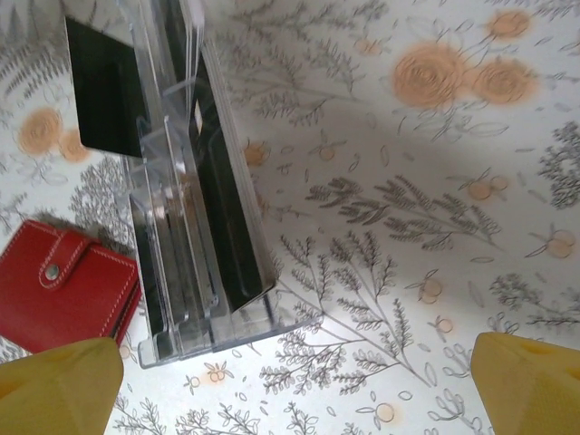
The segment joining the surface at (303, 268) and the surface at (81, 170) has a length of eighteen centimetres.
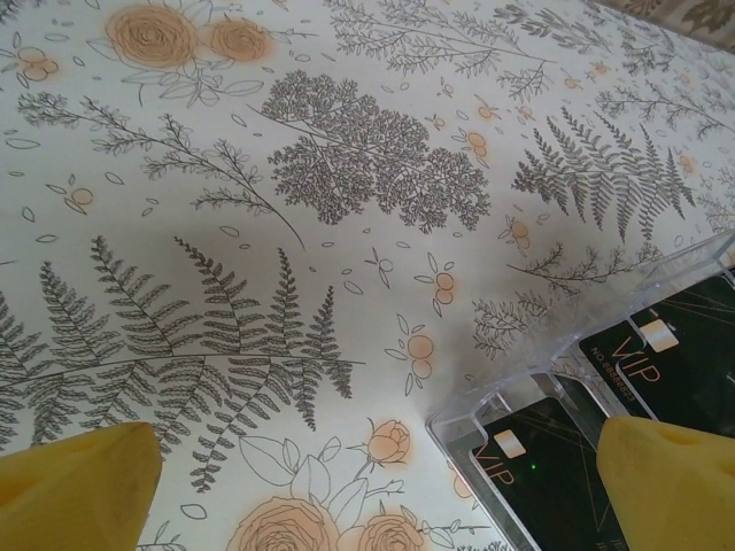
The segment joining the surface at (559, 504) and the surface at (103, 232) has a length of twenty-one centimetres.
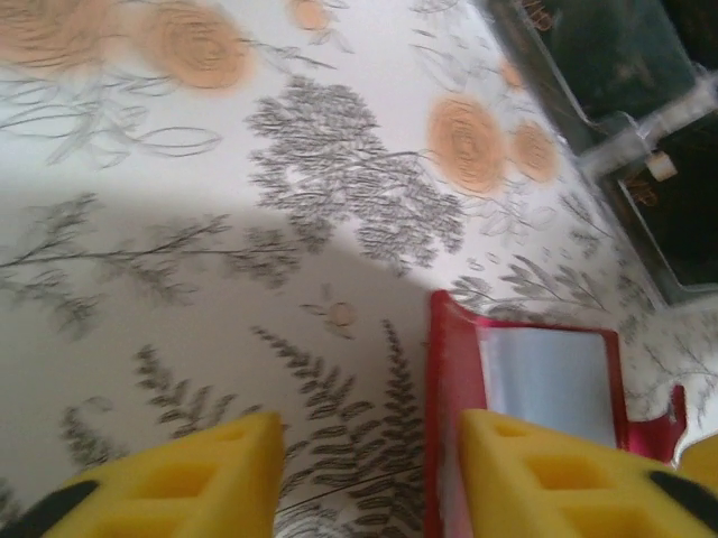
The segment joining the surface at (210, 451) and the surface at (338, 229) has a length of eight centimetres.
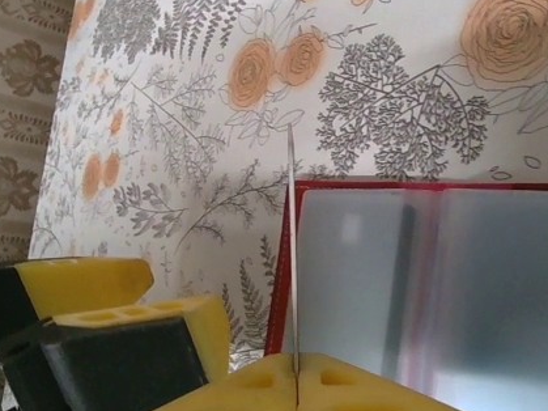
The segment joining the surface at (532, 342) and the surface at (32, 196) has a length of fifty-nine centimetres.
